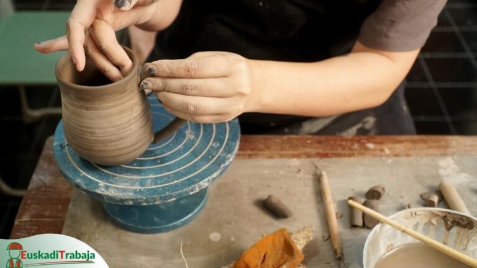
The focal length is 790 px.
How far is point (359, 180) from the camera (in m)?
0.949
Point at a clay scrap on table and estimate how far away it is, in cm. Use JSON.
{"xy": [277, 207], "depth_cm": 90.1}
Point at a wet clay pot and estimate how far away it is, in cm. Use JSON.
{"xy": [106, 114], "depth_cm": 79.8}
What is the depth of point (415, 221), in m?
0.852
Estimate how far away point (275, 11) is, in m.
1.024
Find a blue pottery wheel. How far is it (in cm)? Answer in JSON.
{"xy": [155, 174], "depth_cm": 84.8}
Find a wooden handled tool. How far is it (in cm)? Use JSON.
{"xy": [330, 215], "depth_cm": 89.7}
